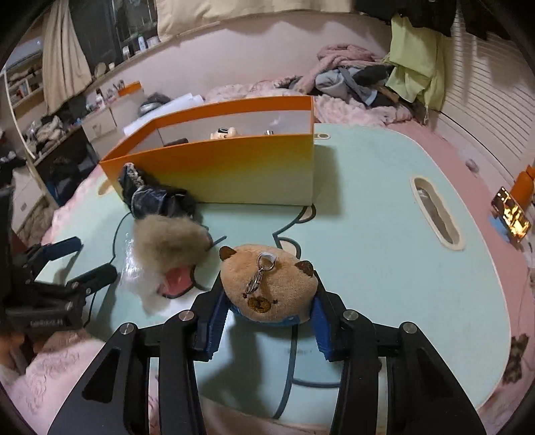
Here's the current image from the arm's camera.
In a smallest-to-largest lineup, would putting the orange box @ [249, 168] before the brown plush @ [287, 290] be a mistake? Yes
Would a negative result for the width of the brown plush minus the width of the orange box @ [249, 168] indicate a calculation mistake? No
